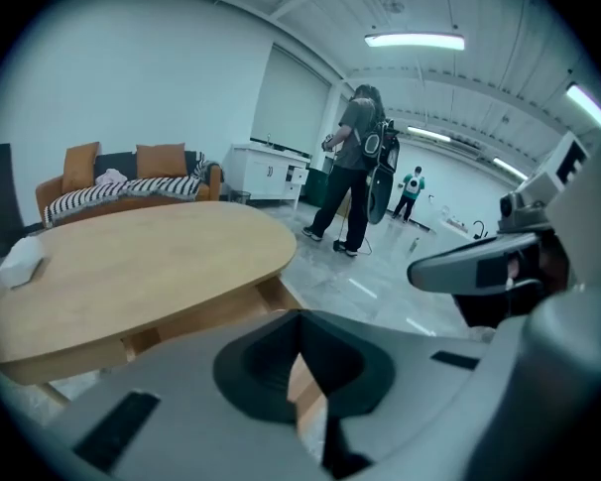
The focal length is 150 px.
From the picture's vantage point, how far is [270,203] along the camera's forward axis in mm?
2346

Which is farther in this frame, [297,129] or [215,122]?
[297,129]

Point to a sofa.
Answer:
(122, 180)

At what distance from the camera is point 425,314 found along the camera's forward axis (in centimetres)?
87.3

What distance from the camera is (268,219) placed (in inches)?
21.50

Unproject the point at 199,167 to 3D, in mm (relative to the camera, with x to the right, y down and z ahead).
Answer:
(-1163, -845, 1430)

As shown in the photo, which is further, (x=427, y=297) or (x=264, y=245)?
(x=427, y=297)

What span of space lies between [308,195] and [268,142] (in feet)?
4.063

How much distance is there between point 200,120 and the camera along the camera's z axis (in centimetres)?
124.0

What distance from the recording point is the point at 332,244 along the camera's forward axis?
154.1 centimetres

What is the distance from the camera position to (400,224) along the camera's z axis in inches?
141.57

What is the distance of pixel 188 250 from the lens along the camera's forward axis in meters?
0.292

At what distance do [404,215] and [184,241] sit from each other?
515.2 cm

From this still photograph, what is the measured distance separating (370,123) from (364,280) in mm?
1250

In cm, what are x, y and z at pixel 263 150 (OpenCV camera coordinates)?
(-42.7, -103.9, 153.5)

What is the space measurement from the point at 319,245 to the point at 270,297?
111.9cm

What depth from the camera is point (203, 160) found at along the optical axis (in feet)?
4.827
